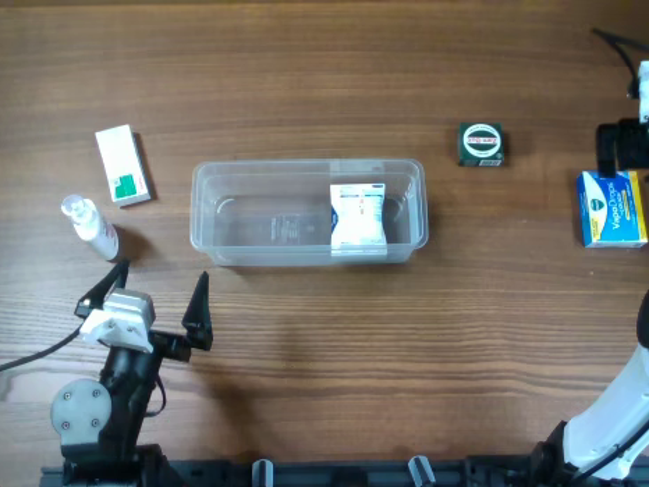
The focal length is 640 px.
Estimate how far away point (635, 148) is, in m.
0.770
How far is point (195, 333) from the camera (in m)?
0.698
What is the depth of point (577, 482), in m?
0.682
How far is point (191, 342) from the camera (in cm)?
72.0
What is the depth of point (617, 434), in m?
0.618
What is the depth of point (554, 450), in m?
0.711
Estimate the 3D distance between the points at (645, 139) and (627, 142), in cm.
2.5
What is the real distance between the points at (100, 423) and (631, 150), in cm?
66.7
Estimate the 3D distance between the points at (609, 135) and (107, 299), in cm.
64.7
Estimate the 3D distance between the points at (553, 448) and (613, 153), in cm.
36.7
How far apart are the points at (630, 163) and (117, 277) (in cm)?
62.7
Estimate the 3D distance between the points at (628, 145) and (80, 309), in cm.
66.9
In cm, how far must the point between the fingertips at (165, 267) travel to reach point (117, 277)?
5.8
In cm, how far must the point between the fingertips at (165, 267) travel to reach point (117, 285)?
6.0
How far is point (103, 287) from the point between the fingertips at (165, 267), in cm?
7.2
